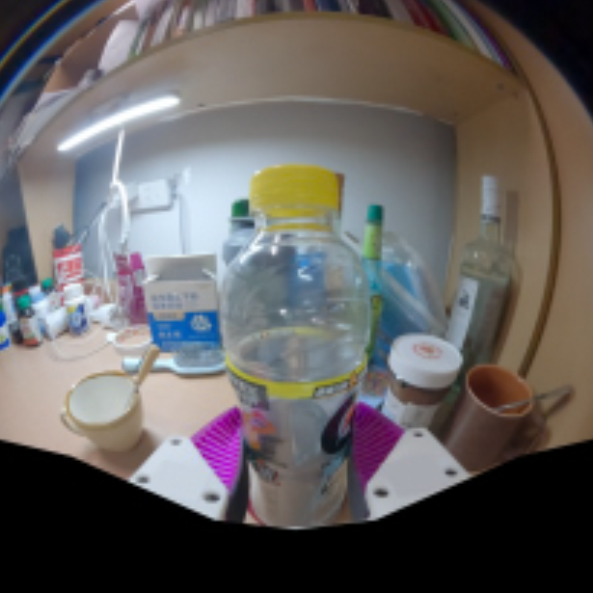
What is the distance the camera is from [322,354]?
3.13 inches

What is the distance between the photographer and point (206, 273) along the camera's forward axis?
15.33 inches

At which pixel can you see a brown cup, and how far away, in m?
(493, 417), 0.161 m

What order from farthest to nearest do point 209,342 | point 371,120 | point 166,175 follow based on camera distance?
point 166,175 → point 371,120 → point 209,342

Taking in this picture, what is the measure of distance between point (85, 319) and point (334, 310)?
22.76 inches

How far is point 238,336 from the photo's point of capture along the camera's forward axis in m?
0.083

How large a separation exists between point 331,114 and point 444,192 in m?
0.317

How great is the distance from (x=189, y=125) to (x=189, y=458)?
70.0 centimetres

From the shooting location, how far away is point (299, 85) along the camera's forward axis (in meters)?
0.314

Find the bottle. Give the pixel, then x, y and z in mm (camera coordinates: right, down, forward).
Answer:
[293,339], at (-1, 13, 78)

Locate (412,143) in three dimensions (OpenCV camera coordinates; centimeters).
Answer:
(26.5, -35.3, 45.5)

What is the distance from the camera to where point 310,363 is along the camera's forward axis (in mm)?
79

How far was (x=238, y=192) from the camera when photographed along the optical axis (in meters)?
0.548

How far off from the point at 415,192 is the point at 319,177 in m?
0.525

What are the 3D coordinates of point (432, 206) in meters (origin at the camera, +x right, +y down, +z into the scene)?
(0.313, -0.208, 0.496)

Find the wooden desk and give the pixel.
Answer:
[30, 412]

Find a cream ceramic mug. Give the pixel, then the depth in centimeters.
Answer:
[102,412], 20.3 centimeters

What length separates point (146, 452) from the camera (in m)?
0.198

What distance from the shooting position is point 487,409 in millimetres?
169

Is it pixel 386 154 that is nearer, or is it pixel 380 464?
pixel 380 464

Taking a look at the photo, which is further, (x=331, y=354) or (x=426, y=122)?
(x=426, y=122)
